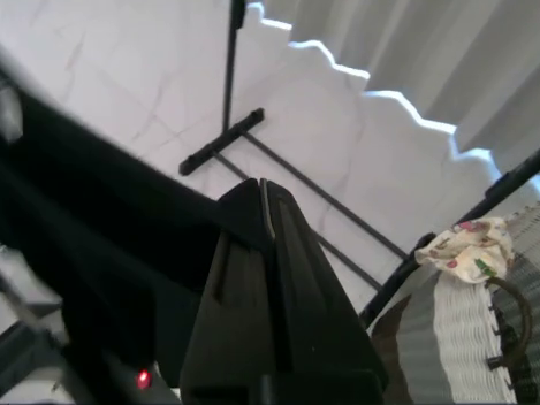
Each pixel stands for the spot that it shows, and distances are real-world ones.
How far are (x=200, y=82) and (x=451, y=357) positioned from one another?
4.024 ft

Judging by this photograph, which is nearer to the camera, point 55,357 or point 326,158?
point 55,357

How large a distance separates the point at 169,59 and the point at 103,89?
0.31m

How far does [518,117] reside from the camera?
1.33 metres

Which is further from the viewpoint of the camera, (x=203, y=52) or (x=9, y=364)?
(x=203, y=52)

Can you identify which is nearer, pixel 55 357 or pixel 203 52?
pixel 55 357

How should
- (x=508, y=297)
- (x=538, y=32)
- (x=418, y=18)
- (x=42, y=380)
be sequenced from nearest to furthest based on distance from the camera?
(x=42, y=380), (x=508, y=297), (x=538, y=32), (x=418, y=18)

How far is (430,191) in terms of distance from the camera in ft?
4.47

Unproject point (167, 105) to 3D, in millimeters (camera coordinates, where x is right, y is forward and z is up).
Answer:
(-386, 1367, 365)

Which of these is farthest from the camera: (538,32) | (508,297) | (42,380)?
(538,32)

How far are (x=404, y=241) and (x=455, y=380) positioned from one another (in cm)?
58.7

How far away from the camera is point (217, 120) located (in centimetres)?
136.9

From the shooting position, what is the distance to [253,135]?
4.481ft

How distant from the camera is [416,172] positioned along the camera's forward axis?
4.585 ft

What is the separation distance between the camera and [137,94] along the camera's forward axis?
1.37 m

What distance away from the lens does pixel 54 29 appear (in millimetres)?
1484

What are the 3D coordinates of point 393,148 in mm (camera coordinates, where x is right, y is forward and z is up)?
(450, 1441, 198)

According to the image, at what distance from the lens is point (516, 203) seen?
1388 millimetres

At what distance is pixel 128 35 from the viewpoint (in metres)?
1.54

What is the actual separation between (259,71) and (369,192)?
0.68 meters

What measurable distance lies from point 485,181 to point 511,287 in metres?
0.94

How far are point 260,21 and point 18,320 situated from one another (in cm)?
164.5

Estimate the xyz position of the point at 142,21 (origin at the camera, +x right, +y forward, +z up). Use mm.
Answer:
(-569, 1601, 808)
